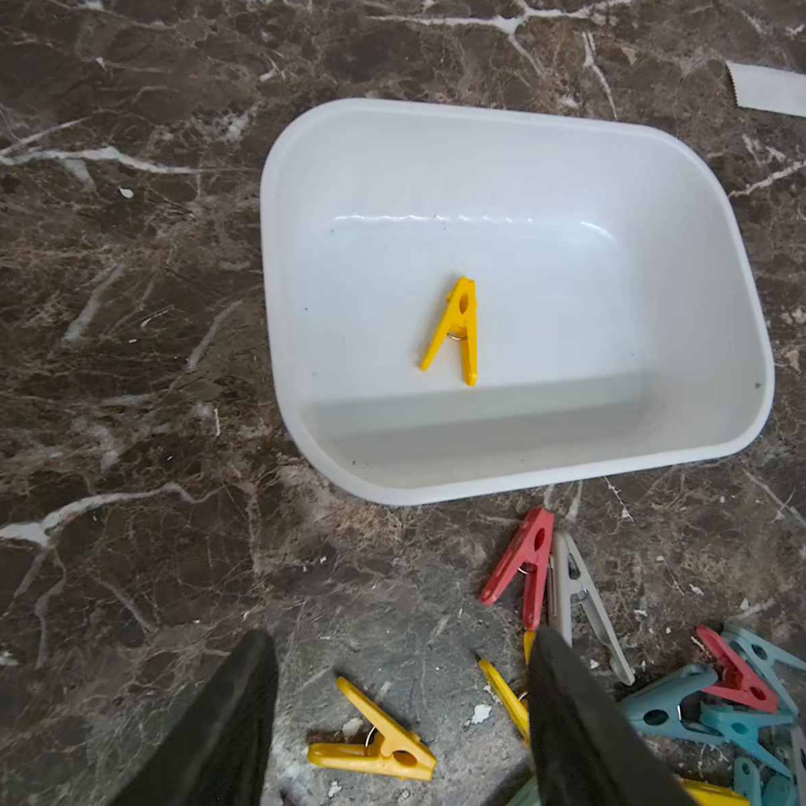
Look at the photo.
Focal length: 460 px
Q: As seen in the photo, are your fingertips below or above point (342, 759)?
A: The fingertips appear above point (342, 759) in the photo.
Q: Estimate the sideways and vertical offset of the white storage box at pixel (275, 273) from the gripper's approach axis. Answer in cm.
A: In the gripper frame, pointing the fingers straight at the white storage box at pixel (275, 273) calls for a shift of 4.6 cm to the left and 5.0 cm up.
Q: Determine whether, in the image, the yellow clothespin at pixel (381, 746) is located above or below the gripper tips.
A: The yellow clothespin at pixel (381, 746) appears below the gripper tips in the image.
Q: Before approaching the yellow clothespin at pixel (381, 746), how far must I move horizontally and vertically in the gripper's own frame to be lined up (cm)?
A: It's 0.8 cm to the left and 12.8 cm down.
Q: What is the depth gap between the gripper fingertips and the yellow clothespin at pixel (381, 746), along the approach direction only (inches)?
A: 2.0 in.
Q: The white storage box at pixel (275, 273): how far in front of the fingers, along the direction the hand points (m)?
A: Roughly 0.111 m ahead of the tips.
